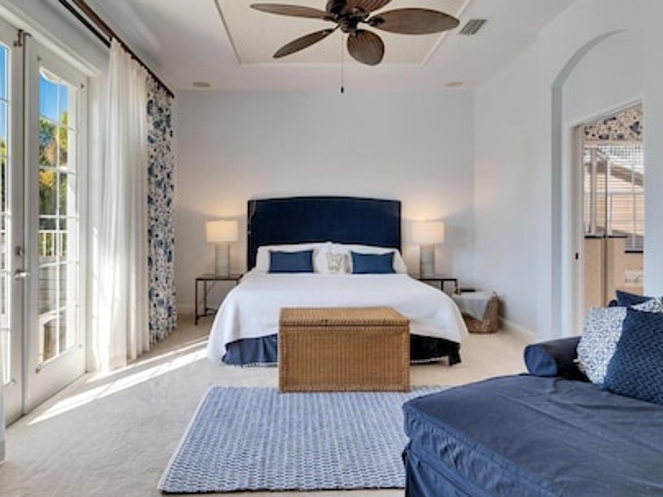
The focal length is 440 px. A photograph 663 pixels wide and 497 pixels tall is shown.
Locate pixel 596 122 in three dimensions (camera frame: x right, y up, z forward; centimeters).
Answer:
(204, 98, 358)

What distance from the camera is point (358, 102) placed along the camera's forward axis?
559 centimetres

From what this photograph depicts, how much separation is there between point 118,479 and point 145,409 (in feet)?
2.60

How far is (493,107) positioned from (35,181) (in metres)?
4.69

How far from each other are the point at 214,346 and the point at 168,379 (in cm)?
43

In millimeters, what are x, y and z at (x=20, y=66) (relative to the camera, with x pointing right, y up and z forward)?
(-1852, 1080, 2461)

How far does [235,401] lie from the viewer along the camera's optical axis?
112 inches

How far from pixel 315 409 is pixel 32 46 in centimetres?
286

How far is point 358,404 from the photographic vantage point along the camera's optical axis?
2839mm

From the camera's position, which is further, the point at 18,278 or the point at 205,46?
the point at 205,46

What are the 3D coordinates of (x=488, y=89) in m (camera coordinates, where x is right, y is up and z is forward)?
(1.82, 1.88, 5.33)

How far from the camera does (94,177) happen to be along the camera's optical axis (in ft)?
10.9

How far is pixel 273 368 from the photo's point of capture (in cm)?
353

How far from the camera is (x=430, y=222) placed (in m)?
5.55

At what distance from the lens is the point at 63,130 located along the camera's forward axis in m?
2.98

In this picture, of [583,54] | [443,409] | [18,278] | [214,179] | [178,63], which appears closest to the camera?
[443,409]

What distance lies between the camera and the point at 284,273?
16.0ft

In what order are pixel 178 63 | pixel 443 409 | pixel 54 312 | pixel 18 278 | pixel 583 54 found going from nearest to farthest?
pixel 443 409 → pixel 18 278 → pixel 54 312 → pixel 583 54 → pixel 178 63

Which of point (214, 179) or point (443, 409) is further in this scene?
point (214, 179)

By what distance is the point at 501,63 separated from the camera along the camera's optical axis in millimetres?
4704

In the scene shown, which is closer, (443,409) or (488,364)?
(443,409)

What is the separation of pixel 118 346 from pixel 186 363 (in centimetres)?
56

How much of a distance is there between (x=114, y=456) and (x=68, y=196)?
1886 millimetres
